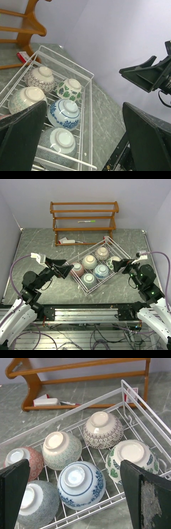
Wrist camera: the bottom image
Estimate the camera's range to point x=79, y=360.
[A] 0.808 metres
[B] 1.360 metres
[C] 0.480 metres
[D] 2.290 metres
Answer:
[C]
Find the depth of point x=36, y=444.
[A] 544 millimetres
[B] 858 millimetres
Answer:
[A]
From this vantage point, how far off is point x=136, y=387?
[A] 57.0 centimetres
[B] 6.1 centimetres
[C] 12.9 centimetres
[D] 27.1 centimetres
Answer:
[A]
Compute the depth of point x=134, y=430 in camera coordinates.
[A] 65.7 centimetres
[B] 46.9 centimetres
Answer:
[B]
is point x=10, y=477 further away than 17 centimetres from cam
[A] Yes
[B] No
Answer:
[B]
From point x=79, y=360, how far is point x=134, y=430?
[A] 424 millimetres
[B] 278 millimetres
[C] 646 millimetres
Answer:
[B]
